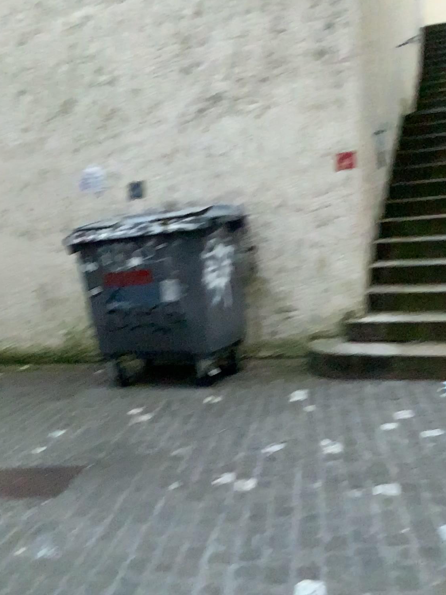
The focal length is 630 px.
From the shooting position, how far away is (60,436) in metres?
3.86

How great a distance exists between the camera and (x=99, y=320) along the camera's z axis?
496cm

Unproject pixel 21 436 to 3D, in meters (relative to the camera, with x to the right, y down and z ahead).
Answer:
(-1.27, 0.88, 3.94)

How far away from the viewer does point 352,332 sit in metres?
4.66

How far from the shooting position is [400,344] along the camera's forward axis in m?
4.44

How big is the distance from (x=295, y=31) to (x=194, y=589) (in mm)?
4073

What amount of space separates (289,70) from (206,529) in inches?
141

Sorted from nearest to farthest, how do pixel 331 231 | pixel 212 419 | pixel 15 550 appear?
1. pixel 15 550
2. pixel 212 419
3. pixel 331 231

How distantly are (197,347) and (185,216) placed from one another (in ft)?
3.25

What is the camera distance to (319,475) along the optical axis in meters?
2.99

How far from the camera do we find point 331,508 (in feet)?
8.82

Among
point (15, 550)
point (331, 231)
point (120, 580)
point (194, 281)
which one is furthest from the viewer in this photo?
point (331, 231)

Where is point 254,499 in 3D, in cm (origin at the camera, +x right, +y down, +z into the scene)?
(14, 90, 282)

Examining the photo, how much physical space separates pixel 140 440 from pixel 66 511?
2.73ft

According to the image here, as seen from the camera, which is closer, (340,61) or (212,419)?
(212,419)

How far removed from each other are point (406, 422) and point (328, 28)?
9.79ft

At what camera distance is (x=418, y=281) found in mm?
4971

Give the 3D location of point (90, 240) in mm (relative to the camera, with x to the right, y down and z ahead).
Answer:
(-1030, -443, 4875)

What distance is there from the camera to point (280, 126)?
4.92 meters

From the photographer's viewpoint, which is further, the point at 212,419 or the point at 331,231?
the point at 331,231

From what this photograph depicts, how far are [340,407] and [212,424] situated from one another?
790 mm

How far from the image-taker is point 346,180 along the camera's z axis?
4.77m
